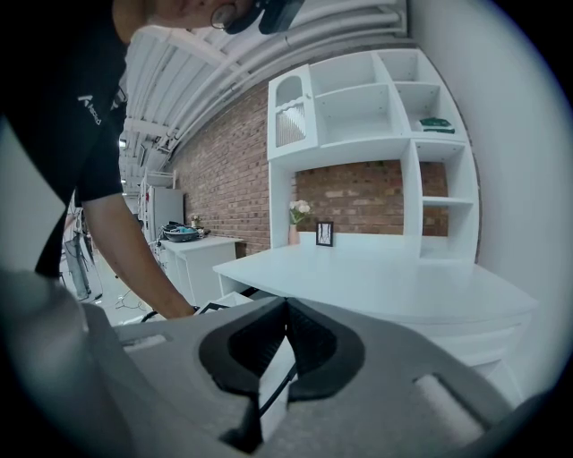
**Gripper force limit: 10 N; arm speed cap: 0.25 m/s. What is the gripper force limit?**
10 N

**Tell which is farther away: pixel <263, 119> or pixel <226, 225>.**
pixel <226, 225>

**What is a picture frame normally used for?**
Displaying a photo or picture

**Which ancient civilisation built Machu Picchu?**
The Inca

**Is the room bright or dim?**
Bright

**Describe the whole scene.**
A wide fisheye view past a gripper's dark jaws shows a white desk with a tall shelf unit against a brick wall. A vase of flowers and a small picture frame stand on the desk. On the left, a person in a dark short-sleeved shirt leans in, with a white cabinet and more of the room behind.

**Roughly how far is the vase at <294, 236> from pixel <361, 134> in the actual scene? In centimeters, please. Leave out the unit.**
80.6

